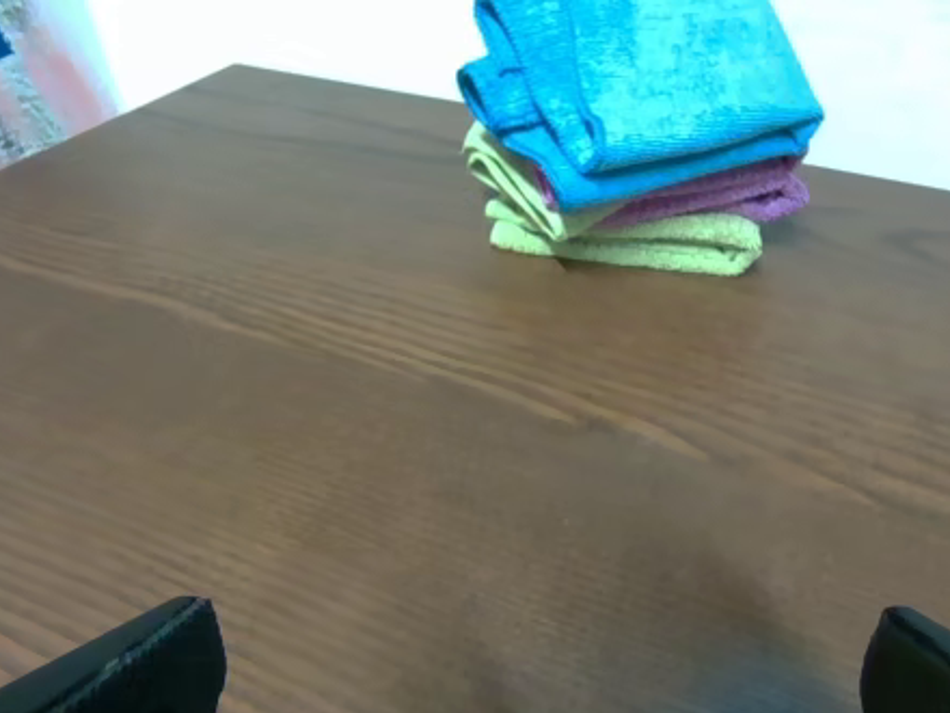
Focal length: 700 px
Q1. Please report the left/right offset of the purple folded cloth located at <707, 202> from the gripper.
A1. 96 millimeters right, more or less.

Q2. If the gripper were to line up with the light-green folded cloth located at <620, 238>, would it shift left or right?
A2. From what I can see, right.

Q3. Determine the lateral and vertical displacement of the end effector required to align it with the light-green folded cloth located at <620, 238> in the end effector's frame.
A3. Move 48 millimeters right and 31 millimeters down.

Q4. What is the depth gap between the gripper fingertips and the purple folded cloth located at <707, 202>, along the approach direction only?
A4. Looks like 339 millimeters.

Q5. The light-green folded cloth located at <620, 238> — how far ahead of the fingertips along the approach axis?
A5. Around 344 millimeters to go.

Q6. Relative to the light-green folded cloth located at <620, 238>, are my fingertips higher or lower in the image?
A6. In the image, the fingertips appear lower than the light-green folded cloth located at <620, 238>.

